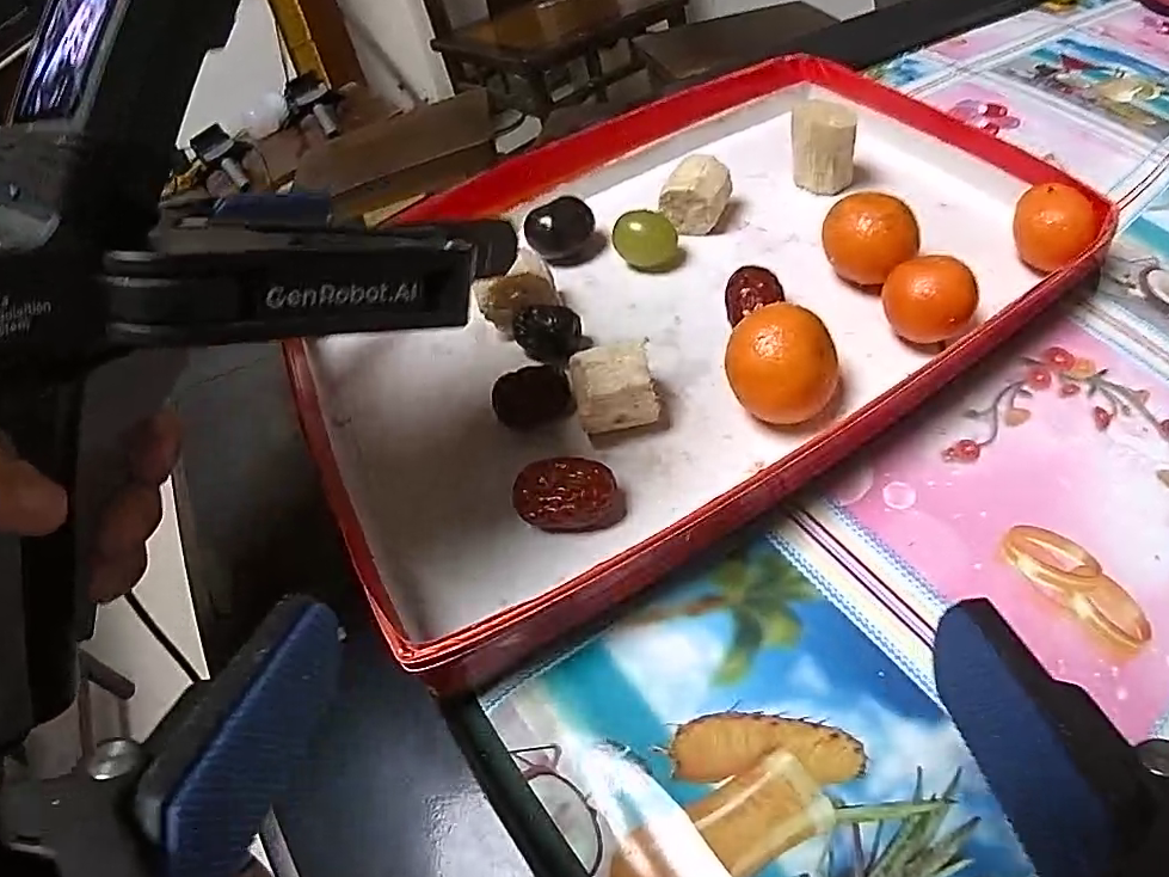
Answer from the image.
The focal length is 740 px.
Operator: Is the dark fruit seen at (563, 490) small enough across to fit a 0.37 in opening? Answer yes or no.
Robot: No.
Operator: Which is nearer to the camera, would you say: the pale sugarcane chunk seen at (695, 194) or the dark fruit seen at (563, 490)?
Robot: dark fruit
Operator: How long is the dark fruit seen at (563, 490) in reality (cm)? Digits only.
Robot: 3
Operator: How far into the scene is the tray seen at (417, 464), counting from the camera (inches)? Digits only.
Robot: 10
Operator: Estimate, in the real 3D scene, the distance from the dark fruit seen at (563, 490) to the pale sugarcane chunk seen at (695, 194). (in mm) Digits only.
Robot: 144
